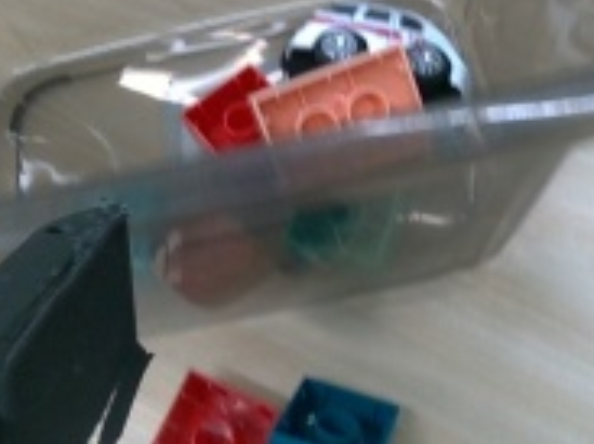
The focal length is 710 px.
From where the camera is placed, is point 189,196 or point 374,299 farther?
point 374,299

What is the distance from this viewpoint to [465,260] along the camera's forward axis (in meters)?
0.234

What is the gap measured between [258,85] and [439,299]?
0.098 m

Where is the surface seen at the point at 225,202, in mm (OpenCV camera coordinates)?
(-12, -3, 118)

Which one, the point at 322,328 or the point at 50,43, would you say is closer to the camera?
the point at 322,328

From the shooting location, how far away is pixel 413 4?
28.6 cm

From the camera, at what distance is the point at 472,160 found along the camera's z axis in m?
0.118

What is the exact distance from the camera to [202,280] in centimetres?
19.2

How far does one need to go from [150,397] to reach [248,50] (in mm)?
140

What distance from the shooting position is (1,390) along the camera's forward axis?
65mm

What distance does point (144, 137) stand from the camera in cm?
27.9

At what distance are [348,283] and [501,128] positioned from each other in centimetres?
11.8

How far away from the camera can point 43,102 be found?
0.961 ft

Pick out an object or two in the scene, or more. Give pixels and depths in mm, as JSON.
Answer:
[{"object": "small white toy car", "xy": [374, 37], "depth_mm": 228}, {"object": "red brick", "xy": [225, 111], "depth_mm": 254}, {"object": "orange studded brick", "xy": [342, 102], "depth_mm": 214}]

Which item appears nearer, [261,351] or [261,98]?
[261,98]

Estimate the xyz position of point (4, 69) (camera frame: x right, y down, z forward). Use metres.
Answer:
(-0.123, -0.065, 0.302)

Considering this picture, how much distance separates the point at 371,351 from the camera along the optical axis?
0.769ft

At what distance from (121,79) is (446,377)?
0.571ft
